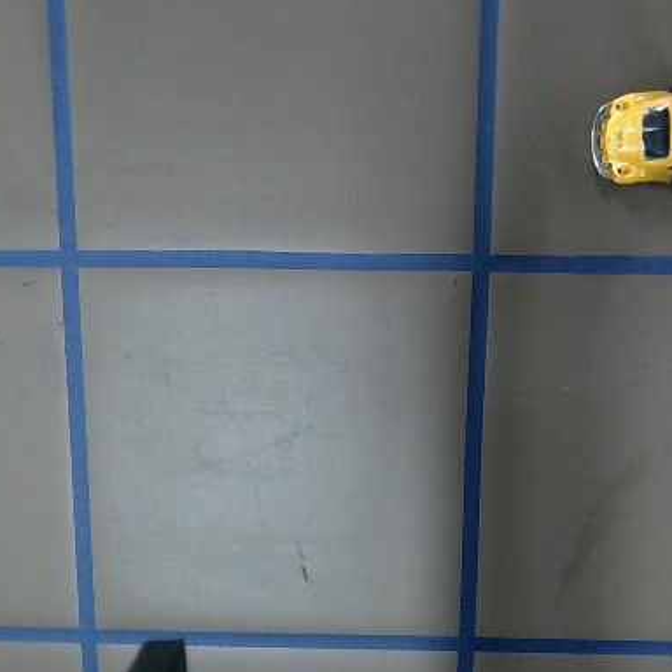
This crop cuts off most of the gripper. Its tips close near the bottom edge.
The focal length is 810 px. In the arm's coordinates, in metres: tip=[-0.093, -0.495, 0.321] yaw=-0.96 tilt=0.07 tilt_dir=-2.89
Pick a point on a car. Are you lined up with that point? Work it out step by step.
Car: at (655, 135)
Spot straight below the gripper: (411, 366)
Gap right in the image ≈ 0.119 m
Gap up in the image ≈ 0.124 m
Image right, in the arm's axes = (cos(yaw), sin(yaw)) = (cos(-0.96), sin(-0.96)) = (0.574, -0.819)
Image up, in the arm's axes = (-sin(yaw), cos(yaw)) = (0.819, 0.574)
Move = gap right · image right + gap up · image up = 0.119 · (0.574, -0.819) + 0.124 · (0.819, 0.574) = (0.170, -0.026) m
New position = tip + move = (-0.093, -0.495) + (0.170, -0.026) = (0.077, -0.521) m
Length of the move = √(0.170² + (-0.026)²) = 0.172 m
Lined up (within 0.02 m)? 0.172 ≥ 0.02, so no
